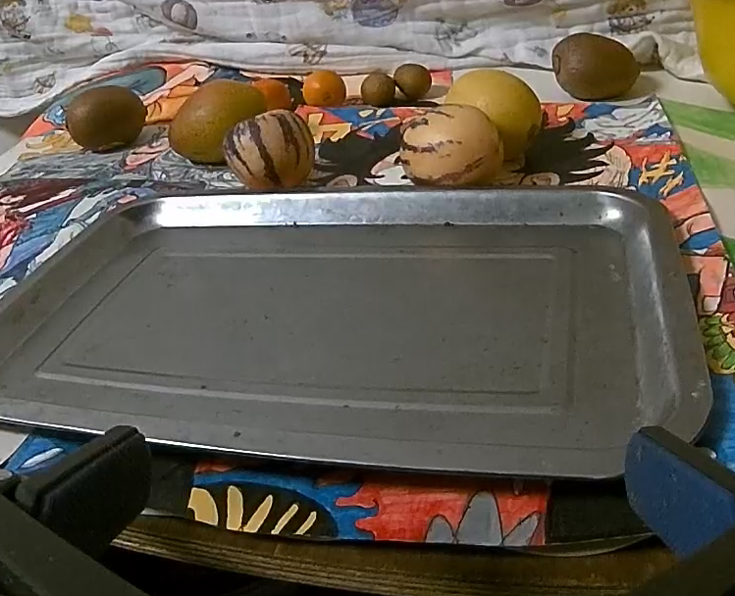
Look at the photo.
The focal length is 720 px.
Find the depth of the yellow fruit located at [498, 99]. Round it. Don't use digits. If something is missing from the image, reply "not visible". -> Forty-one centimetres.
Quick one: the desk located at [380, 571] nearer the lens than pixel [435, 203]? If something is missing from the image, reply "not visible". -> Yes.
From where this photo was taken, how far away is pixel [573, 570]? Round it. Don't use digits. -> Eighteen centimetres.
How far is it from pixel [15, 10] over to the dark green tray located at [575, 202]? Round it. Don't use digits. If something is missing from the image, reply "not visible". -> not visible
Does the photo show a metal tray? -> Yes.
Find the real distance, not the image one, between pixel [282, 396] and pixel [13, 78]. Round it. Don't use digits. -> Sixty-three centimetres.
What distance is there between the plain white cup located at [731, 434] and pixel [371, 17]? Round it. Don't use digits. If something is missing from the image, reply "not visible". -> not visible
